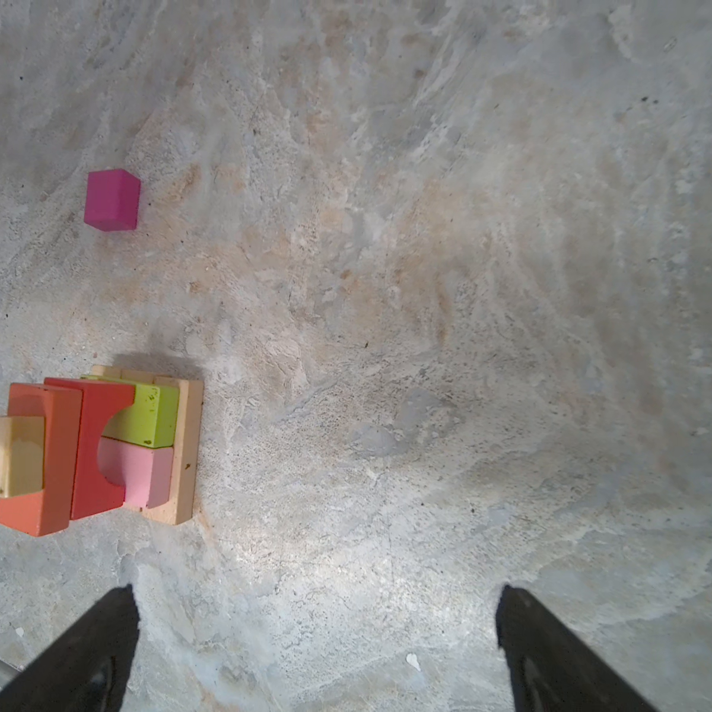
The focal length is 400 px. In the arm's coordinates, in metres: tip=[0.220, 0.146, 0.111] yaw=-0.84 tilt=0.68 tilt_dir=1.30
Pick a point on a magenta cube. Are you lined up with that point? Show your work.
Magenta cube: pixel (111, 199)
Going straight down, the gripper lands at: (395, 516)
Error right in the image ≈ -0.166 m
Error up in the image ≈ 0.169 m
Image right, in the arm's axes = (cos(yaw), sin(yaw)) = (cos(-0.84), sin(-0.84)) = (0.667, -0.745)
Image up, in the arm's axes = (-sin(yaw), cos(yaw)) = (0.745, 0.667)
Move = error right × image right + error up × image up = -0.166 × (0.667, -0.745) + 0.169 × (0.745, 0.667) = (0.015, 0.236) m
Goal = tip + move = (0.220, 0.146) + (0.015, 0.236) = (0.235, 0.382) m
Distance to move = √(0.015² + 0.236²) = 0.236 m
Lined up (within 0.02 m)? 0.236 ≥ 0.02, so no
